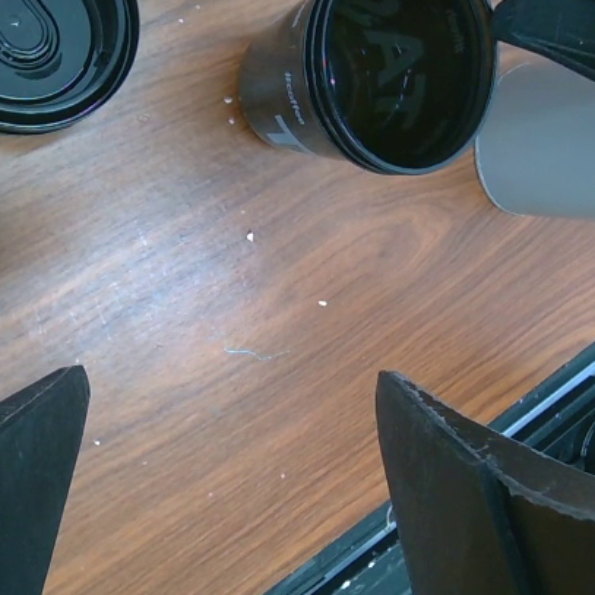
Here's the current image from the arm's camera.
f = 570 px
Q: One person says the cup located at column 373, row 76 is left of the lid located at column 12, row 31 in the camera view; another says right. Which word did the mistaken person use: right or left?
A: left
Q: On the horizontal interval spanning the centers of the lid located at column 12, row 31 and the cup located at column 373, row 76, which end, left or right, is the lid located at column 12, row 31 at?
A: left
